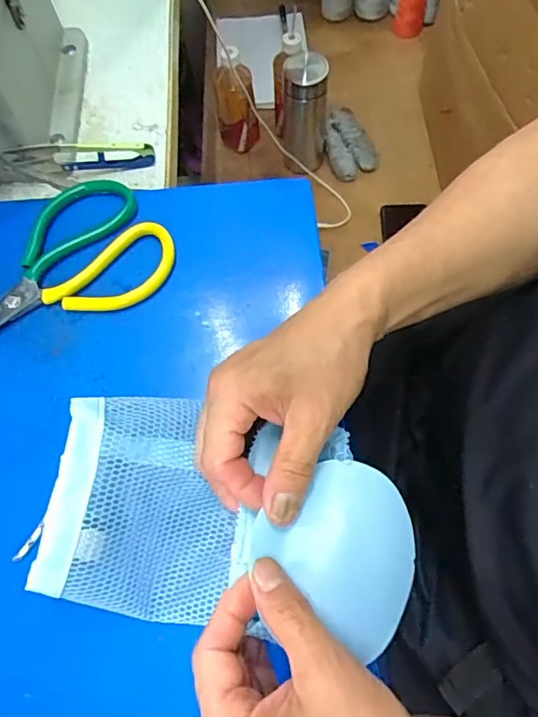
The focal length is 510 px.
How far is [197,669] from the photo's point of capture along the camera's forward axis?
9.17 inches

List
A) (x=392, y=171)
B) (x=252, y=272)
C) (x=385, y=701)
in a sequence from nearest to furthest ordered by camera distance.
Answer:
(x=385, y=701), (x=252, y=272), (x=392, y=171)

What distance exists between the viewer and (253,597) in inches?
10.06

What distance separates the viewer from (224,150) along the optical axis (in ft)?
3.185

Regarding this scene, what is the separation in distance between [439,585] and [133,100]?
50.8cm

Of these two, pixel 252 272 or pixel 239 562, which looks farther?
pixel 252 272

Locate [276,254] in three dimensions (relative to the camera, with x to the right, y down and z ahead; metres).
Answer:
(0.006, -0.082, 0.402)

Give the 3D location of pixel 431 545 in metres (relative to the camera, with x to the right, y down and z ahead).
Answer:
(0.131, 0.151, 0.420)

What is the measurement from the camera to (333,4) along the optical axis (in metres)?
1.045

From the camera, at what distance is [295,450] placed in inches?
10.76

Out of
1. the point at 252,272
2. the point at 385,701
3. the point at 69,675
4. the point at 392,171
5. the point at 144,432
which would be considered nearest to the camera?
the point at 385,701

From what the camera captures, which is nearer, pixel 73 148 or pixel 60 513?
pixel 60 513

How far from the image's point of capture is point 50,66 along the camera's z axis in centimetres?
48.8

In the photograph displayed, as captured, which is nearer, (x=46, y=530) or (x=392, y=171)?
(x=46, y=530)

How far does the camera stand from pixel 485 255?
1.035ft

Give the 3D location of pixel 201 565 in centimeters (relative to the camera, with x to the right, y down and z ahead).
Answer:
(-4.3, 13.1, 32.9)

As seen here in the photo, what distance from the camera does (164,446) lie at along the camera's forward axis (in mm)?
338

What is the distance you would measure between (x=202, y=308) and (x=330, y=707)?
263 mm

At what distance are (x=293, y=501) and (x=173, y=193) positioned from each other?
0.271 meters

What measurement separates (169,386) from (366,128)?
2.630 ft

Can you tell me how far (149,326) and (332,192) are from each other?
25.27 inches

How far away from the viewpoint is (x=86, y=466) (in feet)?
0.947

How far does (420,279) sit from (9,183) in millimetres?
368
